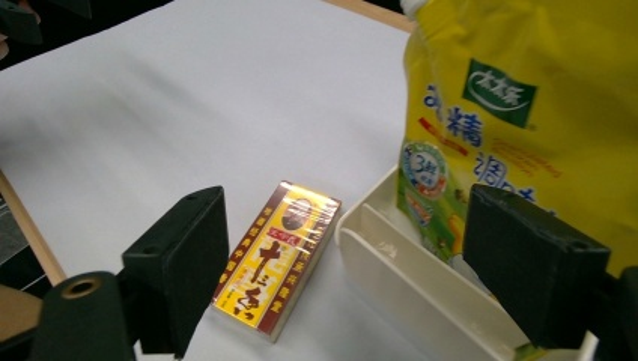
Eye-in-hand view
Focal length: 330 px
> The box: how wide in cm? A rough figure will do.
About 6cm
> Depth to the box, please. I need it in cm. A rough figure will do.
About 25cm
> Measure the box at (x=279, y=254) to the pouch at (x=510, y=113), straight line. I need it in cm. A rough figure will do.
About 18cm
